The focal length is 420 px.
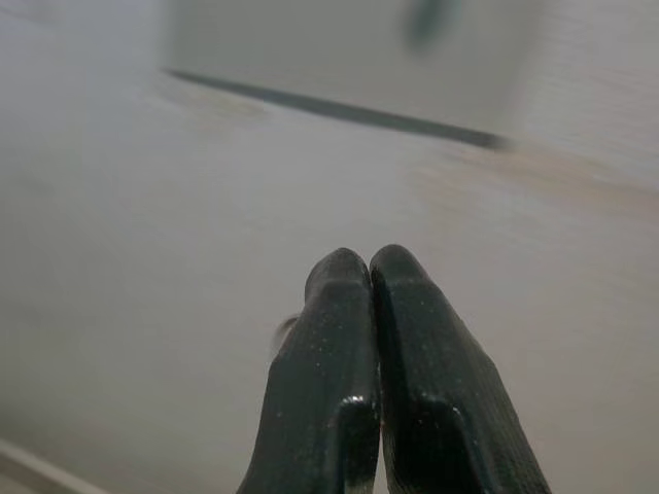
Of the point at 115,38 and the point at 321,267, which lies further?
the point at 115,38

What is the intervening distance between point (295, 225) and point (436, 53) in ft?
0.668

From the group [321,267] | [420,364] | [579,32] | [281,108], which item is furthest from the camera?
[281,108]

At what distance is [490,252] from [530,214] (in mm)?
47

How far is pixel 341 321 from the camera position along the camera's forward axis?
0.067 meters

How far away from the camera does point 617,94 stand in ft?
0.991

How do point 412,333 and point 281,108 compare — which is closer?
point 412,333

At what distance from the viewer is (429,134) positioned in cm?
34.7

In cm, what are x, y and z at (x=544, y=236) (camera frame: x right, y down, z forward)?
(18.3, -0.6, 35.3)

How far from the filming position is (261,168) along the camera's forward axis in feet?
1.351

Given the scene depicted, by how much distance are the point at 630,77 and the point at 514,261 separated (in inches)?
6.36

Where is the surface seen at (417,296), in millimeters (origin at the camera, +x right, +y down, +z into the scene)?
(15, 9, 73)

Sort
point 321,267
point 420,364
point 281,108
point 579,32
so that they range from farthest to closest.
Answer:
1. point 281,108
2. point 579,32
3. point 321,267
4. point 420,364

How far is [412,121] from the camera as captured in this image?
0.348m

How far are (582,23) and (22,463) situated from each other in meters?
1.127

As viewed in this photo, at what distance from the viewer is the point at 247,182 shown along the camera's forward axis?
0.423 m

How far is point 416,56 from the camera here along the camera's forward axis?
1.072 feet

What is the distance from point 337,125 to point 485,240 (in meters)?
0.167

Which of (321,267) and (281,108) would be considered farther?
(281,108)

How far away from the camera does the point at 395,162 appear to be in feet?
1.201

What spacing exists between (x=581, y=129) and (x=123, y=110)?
0.431 metres

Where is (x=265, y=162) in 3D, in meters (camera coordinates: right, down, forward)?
(-0.063, -0.079, 0.408)

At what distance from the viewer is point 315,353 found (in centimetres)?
6.2
